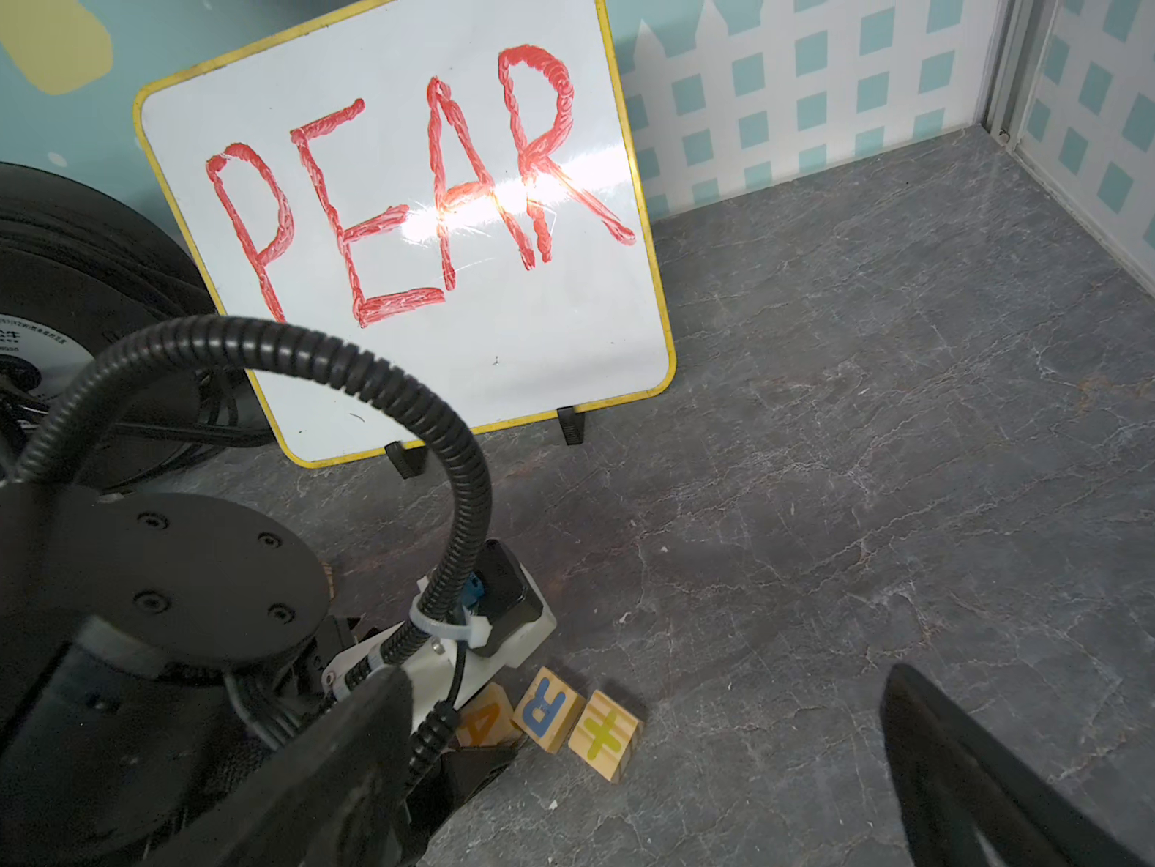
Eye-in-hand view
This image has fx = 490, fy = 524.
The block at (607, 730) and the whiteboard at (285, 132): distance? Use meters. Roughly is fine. Looks like 0.43 meters.
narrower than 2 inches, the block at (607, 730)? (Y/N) Y
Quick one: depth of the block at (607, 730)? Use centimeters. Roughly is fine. The block at (607, 730) sits about 26 centimeters away.
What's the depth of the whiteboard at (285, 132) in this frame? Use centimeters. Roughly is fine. I'd say 35 centimeters.
